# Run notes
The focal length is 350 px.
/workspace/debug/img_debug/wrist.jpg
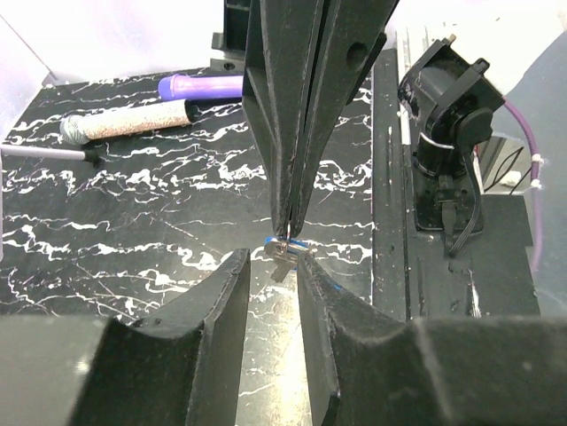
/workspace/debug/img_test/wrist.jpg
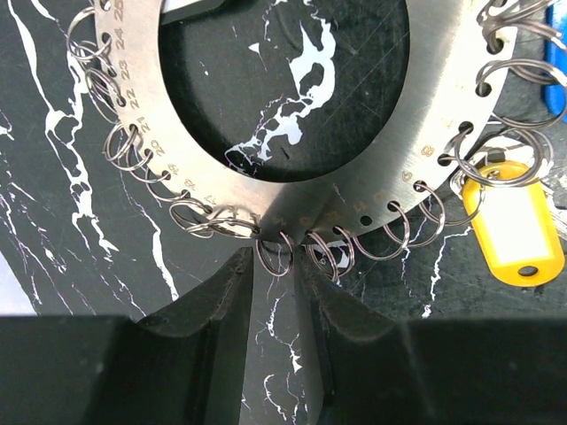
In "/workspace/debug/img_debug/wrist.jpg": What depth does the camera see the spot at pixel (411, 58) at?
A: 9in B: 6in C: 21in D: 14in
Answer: C
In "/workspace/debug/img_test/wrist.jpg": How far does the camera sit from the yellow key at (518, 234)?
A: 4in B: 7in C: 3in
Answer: A
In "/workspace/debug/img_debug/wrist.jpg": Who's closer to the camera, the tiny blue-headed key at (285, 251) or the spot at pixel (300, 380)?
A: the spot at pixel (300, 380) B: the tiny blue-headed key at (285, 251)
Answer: B
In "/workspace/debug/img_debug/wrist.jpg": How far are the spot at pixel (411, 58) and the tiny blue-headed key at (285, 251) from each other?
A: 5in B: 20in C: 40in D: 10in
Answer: B
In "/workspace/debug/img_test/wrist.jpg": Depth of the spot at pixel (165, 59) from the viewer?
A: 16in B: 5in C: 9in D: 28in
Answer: B
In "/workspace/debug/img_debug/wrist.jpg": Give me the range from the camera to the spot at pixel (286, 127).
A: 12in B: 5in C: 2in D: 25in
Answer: B
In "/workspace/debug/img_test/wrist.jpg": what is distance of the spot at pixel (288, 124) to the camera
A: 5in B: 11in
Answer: A
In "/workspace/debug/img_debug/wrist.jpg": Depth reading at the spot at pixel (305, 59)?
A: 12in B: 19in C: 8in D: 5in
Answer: D
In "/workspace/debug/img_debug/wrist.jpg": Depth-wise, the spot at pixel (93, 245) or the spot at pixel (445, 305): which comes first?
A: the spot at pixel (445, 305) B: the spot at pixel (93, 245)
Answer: A
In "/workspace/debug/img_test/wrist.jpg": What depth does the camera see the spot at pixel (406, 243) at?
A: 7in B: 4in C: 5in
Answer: C
